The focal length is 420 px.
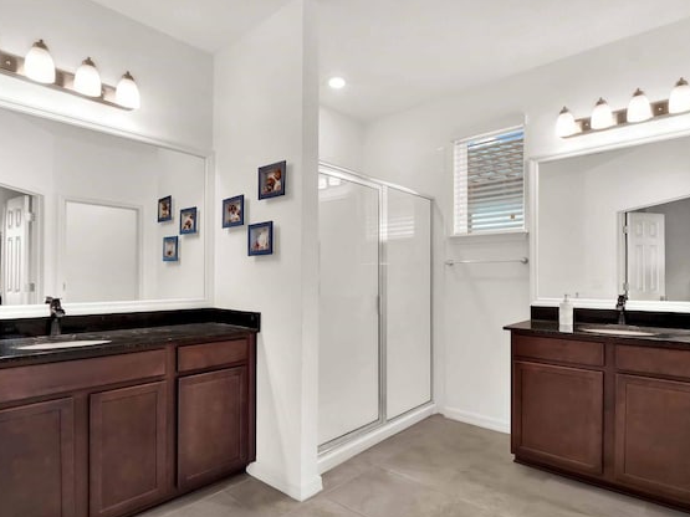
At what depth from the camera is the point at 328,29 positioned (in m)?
2.70

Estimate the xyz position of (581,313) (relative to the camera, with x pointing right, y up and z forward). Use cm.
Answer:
(164, -38, 281)

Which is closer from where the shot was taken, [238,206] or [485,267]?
[238,206]

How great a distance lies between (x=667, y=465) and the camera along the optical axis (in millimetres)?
2040

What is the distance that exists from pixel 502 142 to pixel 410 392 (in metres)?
2.15

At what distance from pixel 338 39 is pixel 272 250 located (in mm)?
1482

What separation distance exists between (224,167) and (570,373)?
8.39 feet

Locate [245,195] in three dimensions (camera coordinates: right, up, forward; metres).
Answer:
(-0.63, 0.40, 2.70)

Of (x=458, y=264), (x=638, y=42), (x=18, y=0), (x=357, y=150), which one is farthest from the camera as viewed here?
(x=357, y=150)

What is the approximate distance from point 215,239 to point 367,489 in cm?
187

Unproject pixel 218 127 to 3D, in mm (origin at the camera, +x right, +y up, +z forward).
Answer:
(-878, 909, 2969)

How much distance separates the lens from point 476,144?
3440mm

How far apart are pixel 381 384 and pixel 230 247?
1494 millimetres

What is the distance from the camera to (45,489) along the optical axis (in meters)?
1.78

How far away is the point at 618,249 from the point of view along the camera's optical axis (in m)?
2.69

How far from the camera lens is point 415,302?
3.47 meters

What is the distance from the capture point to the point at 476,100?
3.45m

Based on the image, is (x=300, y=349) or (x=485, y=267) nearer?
(x=300, y=349)

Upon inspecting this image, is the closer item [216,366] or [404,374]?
[216,366]

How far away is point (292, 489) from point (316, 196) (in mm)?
1647

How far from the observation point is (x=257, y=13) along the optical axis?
253cm

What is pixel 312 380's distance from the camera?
235 centimetres

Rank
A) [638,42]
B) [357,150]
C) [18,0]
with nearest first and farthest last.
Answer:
[18,0]
[638,42]
[357,150]
